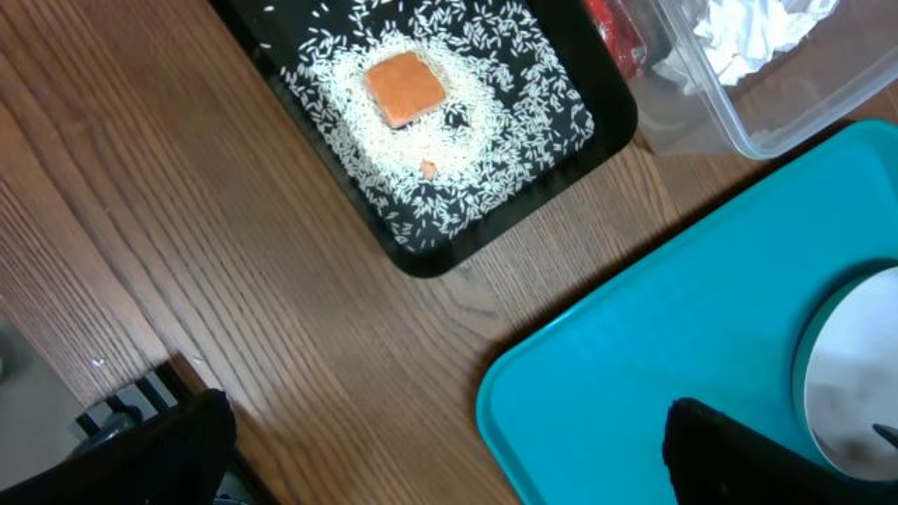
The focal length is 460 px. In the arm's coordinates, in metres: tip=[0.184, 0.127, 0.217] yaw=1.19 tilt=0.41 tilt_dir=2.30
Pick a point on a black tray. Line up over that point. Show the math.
Black tray: pixel (260, 28)
Going straight down, the gripper lands at: (387, 271)
Error right in the picture ~ -0.080 m
Error up in the picture ~ 0.155 m
Picture right, in the arm's axes = (cos(yaw), sin(yaw)) = (cos(1.19), sin(1.19)) = (0.372, 0.928)
Picture up, in the arm's axes = (-sin(yaw), cos(yaw)) = (-0.928, 0.372)
Move = error right * picture right + error up * picture up = -0.080 * (0.372, 0.928) + 0.155 * (-0.928, 0.372) = (-0.174, -0.017) m
Goal = tip + move = (0.184, 0.127) + (-0.174, -0.017) = (0.010, 0.110) m
Distance to move = sqrt((-0.174)**2 + (-0.017)**2) = 0.175 m
Lined up already (within 0.02 m)? 0.175 >= 0.02, so no
